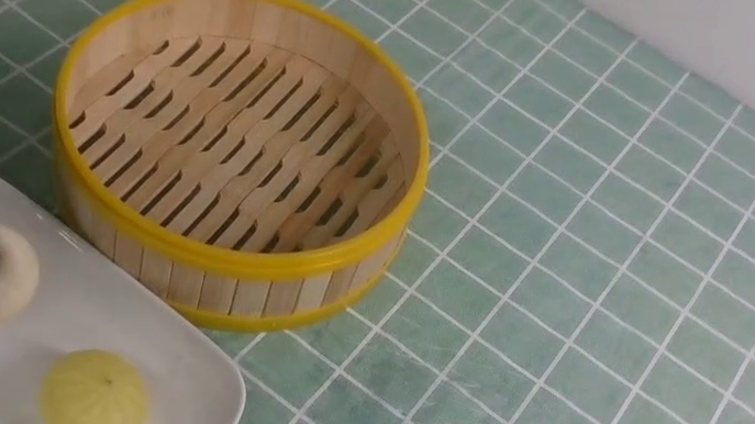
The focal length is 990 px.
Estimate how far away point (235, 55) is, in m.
0.672
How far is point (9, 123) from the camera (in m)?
0.632
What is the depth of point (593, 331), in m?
0.638
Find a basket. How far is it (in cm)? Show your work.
Pixel: (242, 135)
Edge pixels: (85, 34), (389, 262)
Apparent size = sqrt((389 - 85)^2 + (262 - 34)^2) = 380 px
Actual size ≈ 22.6 cm
Depth = focal length * actual size / apparent size = 990 * 22.6 / 380 = 58.9 cm
